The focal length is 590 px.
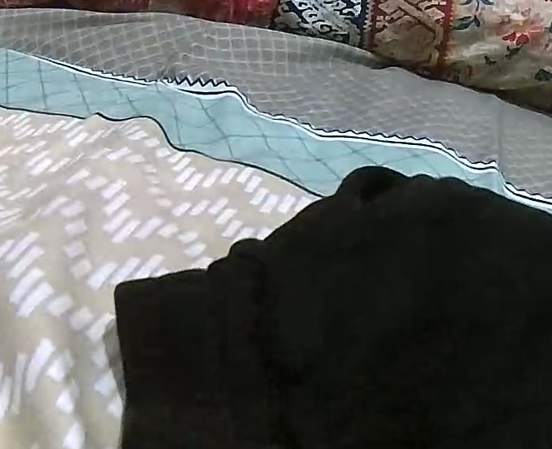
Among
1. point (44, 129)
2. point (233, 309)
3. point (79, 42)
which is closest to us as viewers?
point (233, 309)

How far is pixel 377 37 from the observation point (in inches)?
19.85

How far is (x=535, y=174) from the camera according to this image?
1.236 feet

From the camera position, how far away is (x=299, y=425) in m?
0.143

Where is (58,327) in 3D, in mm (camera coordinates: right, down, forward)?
(-70, 29, 175)

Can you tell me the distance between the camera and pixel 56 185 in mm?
259

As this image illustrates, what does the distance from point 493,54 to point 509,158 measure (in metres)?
0.147

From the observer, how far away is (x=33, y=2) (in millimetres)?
517

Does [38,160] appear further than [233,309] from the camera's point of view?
Yes

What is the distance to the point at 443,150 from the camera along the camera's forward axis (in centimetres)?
37.3

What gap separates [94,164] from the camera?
11.05 inches

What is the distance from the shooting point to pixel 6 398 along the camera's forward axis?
0.495ft

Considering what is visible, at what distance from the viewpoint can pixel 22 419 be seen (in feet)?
0.476

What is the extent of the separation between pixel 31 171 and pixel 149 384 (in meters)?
0.165

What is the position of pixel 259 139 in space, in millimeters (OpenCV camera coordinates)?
(-11, -49, 341)

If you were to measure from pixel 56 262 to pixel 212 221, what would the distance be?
2.90 inches

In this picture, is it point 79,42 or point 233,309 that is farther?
point 79,42

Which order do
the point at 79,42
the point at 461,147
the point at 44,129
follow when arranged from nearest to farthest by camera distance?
the point at 44,129
the point at 461,147
the point at 79,42

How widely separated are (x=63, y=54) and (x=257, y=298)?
0.336 meters

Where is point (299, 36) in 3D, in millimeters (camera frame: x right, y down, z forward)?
(14, -163, 498)

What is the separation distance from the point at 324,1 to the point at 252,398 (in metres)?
0.433

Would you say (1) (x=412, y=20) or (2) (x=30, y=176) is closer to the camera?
(2) (x=30, y=176)

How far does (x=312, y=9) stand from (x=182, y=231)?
330 millimetres
